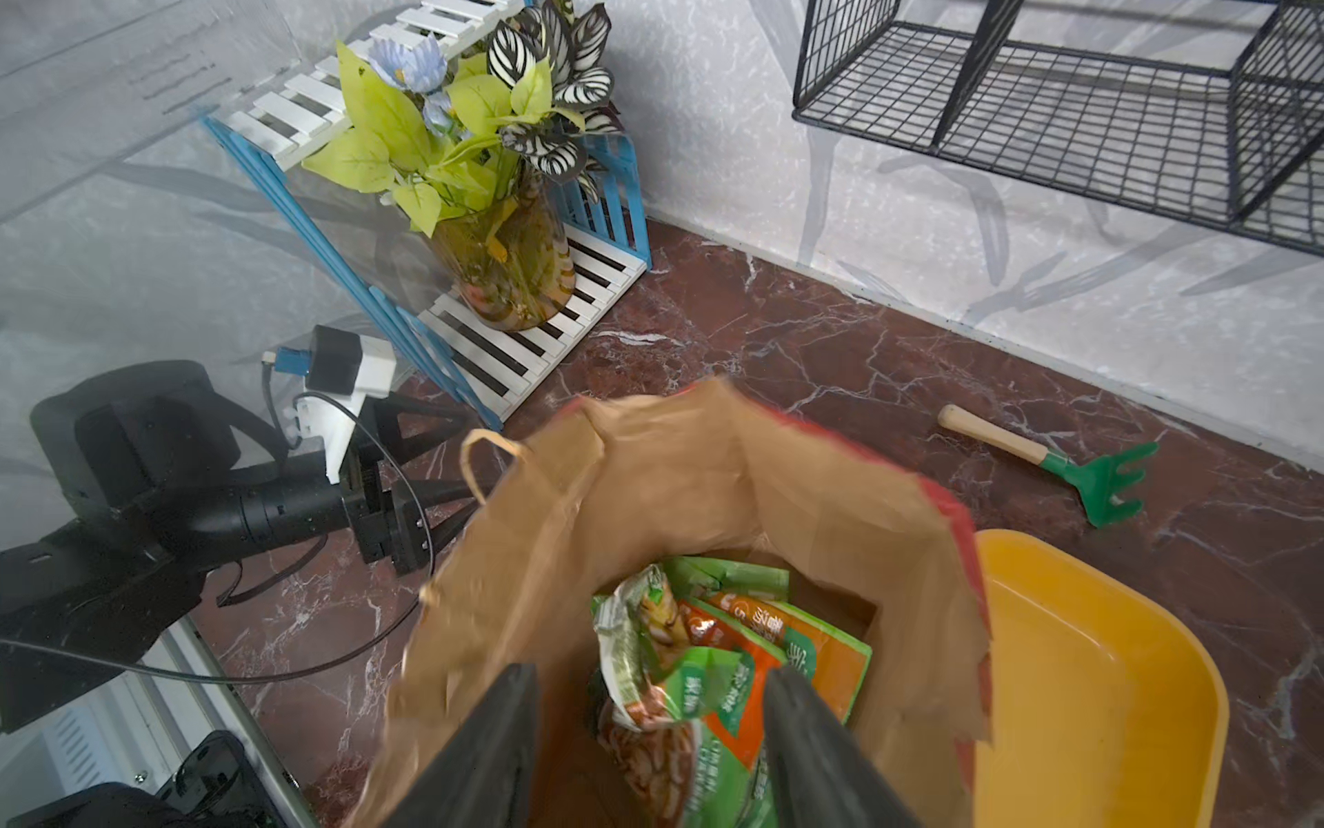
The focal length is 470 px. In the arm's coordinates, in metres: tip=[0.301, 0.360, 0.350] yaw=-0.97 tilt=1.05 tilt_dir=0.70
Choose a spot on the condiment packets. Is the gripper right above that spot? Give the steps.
Condiment packets: pixel (725, 688)
Going straight down, the gripper lands at: (703, 719)
Gap right in the image ≈ 0.013 m
Gap up in the image ≈ 0.013 m
Image right, in the arm's axes = (cos(yaw), sin(yaw)) = (cos(-0.97), sin(-0.97)) = (0.565, -0.825)
Image up, in the arm's axes = (-sin(yaw), cos(yaw)) = (0.825, 0.565)
Move = gap right * image right + gap up * image up = 0.013 * (0.565, -0.825) + 0.013 * (0.825, 0.565) = (0.018, -0.003) m
Goal = tip + move = (0.301, 0.360) + (0.018, -0.003) = (0.319, 0.357) m
Length of the move = sqrt(0.018^2 + (-0.003)^2) = 0.018 m
Lined up (within 0.02 m)? 0.018 < 0.02, so yes
